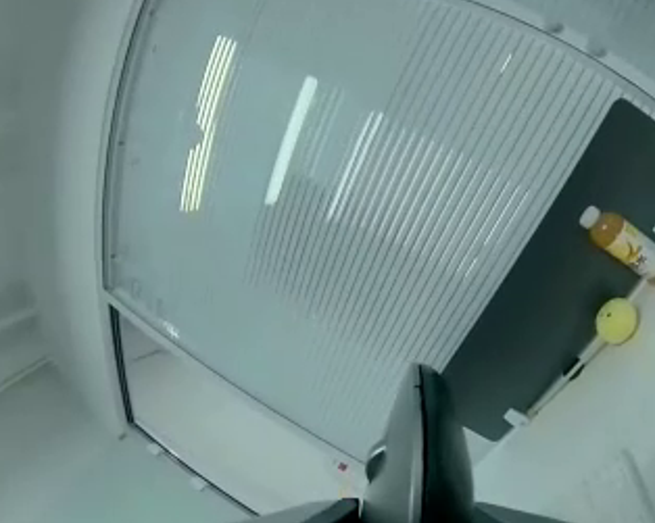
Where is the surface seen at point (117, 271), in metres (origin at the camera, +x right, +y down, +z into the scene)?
(-0.850, 0.003, 1.251)

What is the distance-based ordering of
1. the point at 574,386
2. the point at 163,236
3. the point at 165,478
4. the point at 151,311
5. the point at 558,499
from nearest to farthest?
the point at 558,499
the point at 574,386
the point at 163,236
the point at 151,311
the point at 165,478

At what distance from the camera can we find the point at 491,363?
23.08 inches

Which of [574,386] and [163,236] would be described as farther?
[163,236]

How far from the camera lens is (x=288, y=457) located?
1820 millimetres

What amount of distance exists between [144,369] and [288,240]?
1.97 m

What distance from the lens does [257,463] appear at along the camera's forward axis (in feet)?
5.68

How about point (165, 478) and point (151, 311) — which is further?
point (165, 478)

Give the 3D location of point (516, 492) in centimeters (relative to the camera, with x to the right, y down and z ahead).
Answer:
(35.2, 43.6, 42.1)

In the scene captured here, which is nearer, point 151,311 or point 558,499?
point 558,499

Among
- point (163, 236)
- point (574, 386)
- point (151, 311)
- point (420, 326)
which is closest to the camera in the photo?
point (574, 386)

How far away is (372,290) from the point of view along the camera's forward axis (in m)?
0.72

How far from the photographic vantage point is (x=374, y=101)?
0.64 meters

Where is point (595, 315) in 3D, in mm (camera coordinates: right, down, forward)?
(510, 76, 465)

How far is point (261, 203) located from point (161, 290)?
56.7cm

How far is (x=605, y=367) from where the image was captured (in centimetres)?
40.0

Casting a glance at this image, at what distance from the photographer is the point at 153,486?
1371 millimetres

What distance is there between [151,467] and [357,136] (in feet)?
6.16

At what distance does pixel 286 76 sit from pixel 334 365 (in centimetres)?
71.5

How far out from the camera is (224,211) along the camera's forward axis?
0.89m

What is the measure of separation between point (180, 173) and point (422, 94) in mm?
696

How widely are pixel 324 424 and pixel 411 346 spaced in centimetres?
42.0

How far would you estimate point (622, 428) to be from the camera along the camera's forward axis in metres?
0.28
